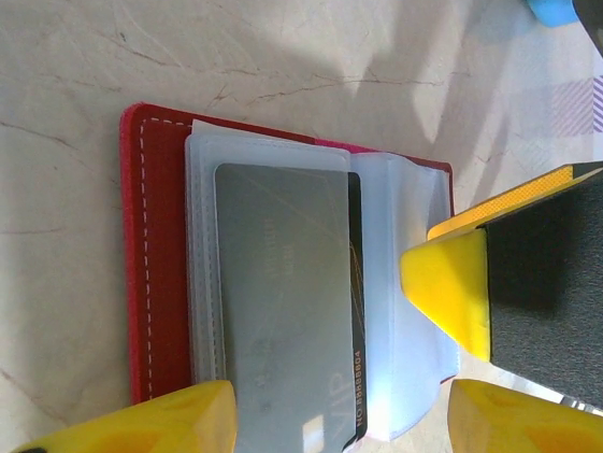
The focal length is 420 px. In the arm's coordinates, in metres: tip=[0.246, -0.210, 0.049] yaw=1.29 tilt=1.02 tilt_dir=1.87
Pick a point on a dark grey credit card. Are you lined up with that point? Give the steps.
Dark grey credit card: pixel (290, 307)
Where the gripper would land if lowered straight down: (273, 386)
Error right in the image ≈ 0.006 m
Error up in the image ≈ 0.019 m
Image right, in the arm's axes = (cos(yaw), sin(yaw)) = (cos(1.29), sin(1.29)) = (0.277, 0.961)
Image up, in the arm's axes = (-sin(yaw), cos(yaw)) = (-0.961, 0.277)
Move = error right × image right + error up × image up = 0.006 × (0.277, 0.961) + 0.019 × (-0.961, 0.277) = (-0.017, 0.011) m
Goal = tip + move = (0.246, -0.210) + (-0.017, 0.011) = (0.229, -0.199) m
Distance to move = √((-0.017)² + 0.011²) = 0.02025 m
Lined up (within 0.02 m)? 0.02025 ≥ 0.02, so no
